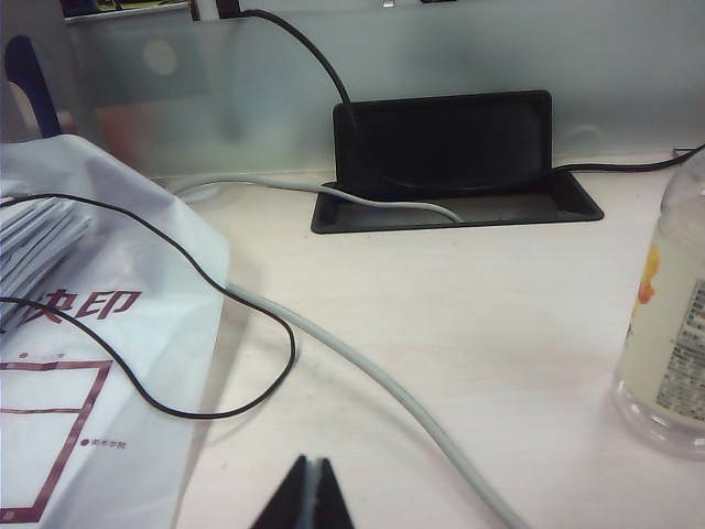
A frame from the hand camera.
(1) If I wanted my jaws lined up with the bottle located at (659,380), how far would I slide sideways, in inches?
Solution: right by 5.7
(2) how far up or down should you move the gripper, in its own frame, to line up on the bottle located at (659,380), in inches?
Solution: down by 3.1
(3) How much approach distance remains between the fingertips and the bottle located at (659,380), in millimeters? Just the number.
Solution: 114
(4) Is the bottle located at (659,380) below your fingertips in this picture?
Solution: no
